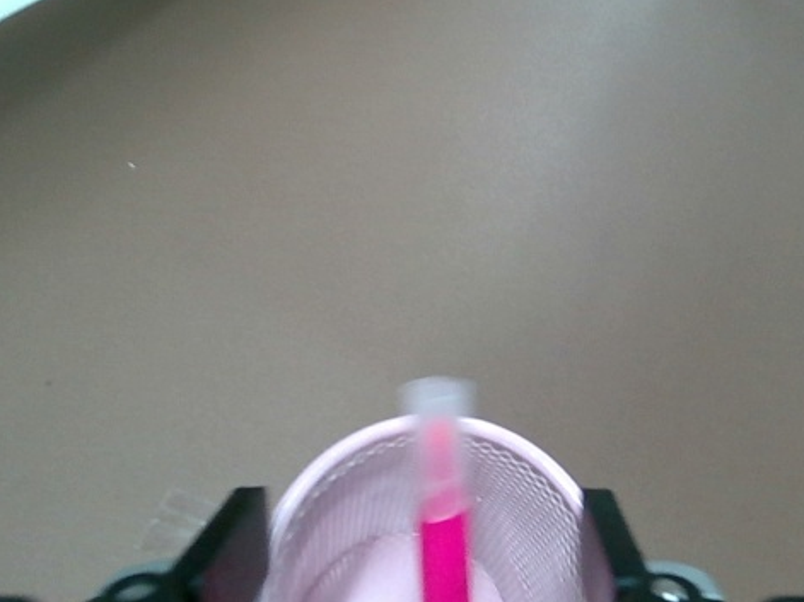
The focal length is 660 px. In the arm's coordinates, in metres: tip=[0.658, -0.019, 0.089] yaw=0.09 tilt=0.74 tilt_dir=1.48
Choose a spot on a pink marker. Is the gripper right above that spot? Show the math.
Pink marker: at (448, 572)
Spot straight below the gripper: (421, 524)
Gap right in the image ≈ 0.008 m
Gap up in the image ≈ -0.010 m
Image right, in the arm's axes = (cos(yaw), sin(yaw)) = (cos(0.09), sin(0.09)) = (0.996, 0.090)
Image up, in the arm's axes = (-sin(yaw), cos(yaw)) = (-0.090, 0.996)
Move = gap right × image right + gap up × image up = 0.008 × (0.996, 0.090) + (-0.010) × (-0.090, 0.996) = (0.009, -0.009) m
Target = tip + move = (0.658, -0.019) + (0.009, -0.009) = (0.667, -0.028) m
Length of the move = √(0.009² + (-0.009)²) = 0.013 m
Lined up (within 0.02 m)? 0.013 < 0.02, so yes
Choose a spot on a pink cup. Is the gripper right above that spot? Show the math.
Pink cup: at (521, 488)
Spot straight below the gripper: (421, 524)
Gap right in the image ≈ 0.030 m
Gap up in the image ≈ 0.014 m
Image right, in the arm's axes = (cos(yaw), sin(yaw)) = (cos(0.09), sin(0.09)) = (0.996, 0.090)
Image up, in the arm's axes = (-sin(yaw), cos(yaw)) = (-0.090, 0.996)
Move = gap right × image right + gap up × image up = 0.030 × (0.996, 0.090) + 0.014 × (-0.090, 0.996) = (0.029, 0.017) m
Target = tip + move = (0.658, -0.019) + (0.029, 0.017) = (0.687, -0.002) m
Length of the move = √(0.029² + 0.017²) = 0.034 m
Lined up (within 0.02 m)? 0.034 ≥ 0.02, so no
